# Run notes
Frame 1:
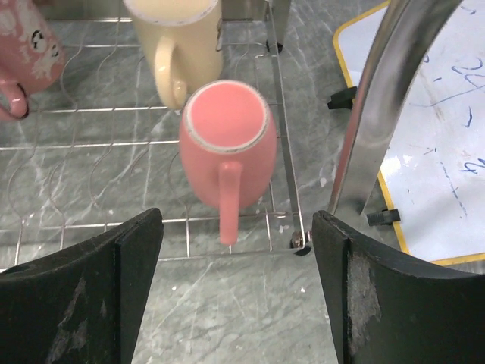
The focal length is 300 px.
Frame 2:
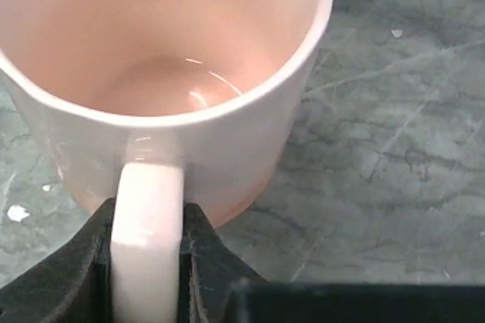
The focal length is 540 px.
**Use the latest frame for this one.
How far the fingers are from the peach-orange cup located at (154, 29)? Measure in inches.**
Distance is 2.9 inches.

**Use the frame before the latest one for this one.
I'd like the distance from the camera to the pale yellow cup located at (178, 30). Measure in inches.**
9.4 inches.

